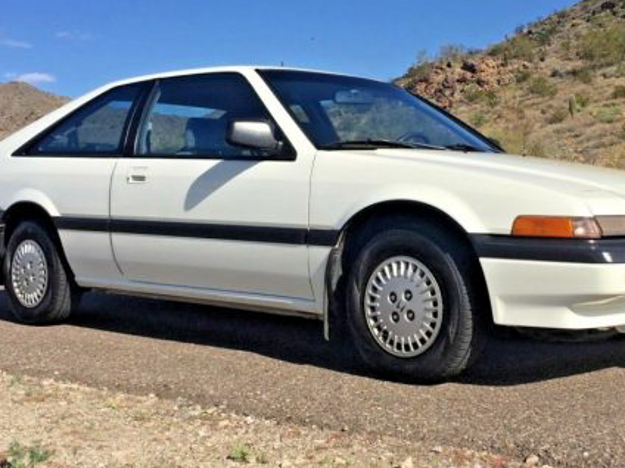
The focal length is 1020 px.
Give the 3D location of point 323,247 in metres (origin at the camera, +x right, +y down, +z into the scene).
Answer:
(0.06, 0.07, 5.04)

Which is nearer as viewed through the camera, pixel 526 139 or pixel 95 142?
pixel 95 142

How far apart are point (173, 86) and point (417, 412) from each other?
278cm

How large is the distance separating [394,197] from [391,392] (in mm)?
898

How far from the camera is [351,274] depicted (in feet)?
16.2

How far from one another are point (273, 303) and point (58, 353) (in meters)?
1.33

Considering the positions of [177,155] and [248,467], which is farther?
[177,155]

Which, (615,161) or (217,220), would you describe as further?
(615,161)

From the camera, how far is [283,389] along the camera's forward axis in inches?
188

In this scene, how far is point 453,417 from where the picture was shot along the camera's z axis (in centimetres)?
418

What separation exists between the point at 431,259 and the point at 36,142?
10.7 ft

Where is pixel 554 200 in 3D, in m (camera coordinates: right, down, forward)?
(1.04, -0.14, 4.32)

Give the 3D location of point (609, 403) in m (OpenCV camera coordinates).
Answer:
(1.28, 0.74, 4.36)

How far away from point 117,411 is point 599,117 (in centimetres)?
3570

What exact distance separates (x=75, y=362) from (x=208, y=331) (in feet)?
3.82

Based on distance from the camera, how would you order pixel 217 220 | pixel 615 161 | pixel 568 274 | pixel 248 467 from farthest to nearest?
1. pixel 615 161
2. pixel 217 220
3. pixel 568 274
4. pixel 248 467

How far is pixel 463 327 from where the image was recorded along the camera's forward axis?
4562 mm

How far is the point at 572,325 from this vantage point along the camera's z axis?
4.33 metres

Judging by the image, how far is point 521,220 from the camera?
439 centimetres

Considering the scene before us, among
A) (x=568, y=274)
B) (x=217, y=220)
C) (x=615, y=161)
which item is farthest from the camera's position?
(x=615, y=161)

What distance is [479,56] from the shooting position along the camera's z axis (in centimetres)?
5558

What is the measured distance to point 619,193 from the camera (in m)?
4.49

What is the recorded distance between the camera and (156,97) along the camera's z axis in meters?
6.17
